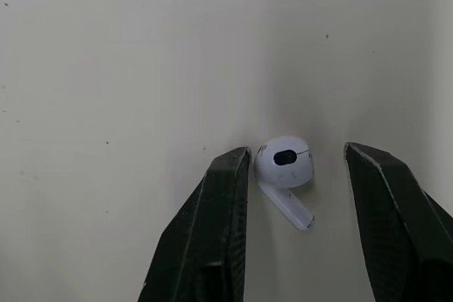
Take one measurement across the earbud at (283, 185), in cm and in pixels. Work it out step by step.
True size: about 2.3 cm
Opposite edges: (283, 136), (284, 213)
Size in pixels = sqrt((284 - 283)^2 + (213 - 136)^2) = 77 px
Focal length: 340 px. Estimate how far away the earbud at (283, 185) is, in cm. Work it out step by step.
Distance = focal length * true size / size in pixels = 340 * 2.3 / 77 = 10.2 cm
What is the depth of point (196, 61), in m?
0.097
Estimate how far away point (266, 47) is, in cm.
9.8
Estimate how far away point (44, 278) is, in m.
0.103
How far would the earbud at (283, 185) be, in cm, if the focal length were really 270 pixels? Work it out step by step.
Distance = focal length * true size / size in pixels = 270 * 2.3 / 77 = 8.1 cm
